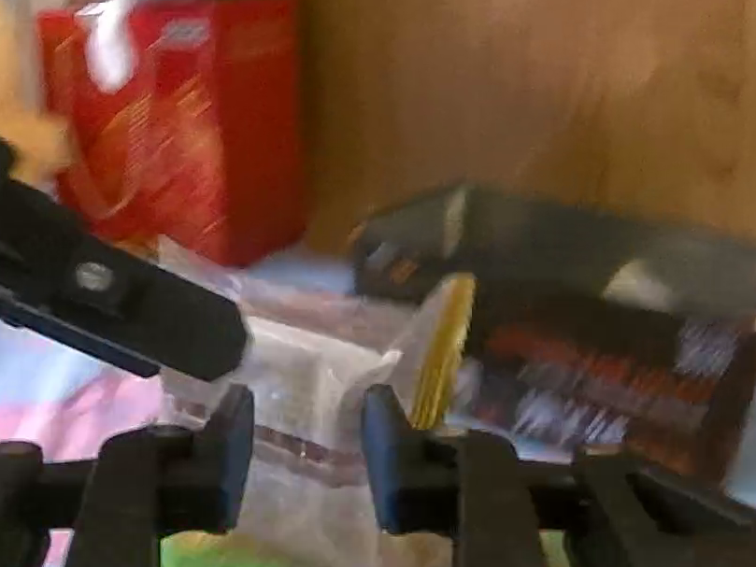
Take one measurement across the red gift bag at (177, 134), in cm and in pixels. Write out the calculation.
Actual size ≈ 17.9 cm
Endpoints: (73, 143), (299, 125)
Size in the image = sqrt((299 - 73)^2 + (143 - 125)^2) = 227 px
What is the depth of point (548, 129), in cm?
42.9
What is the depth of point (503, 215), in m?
0.40
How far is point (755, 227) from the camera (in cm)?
36.4
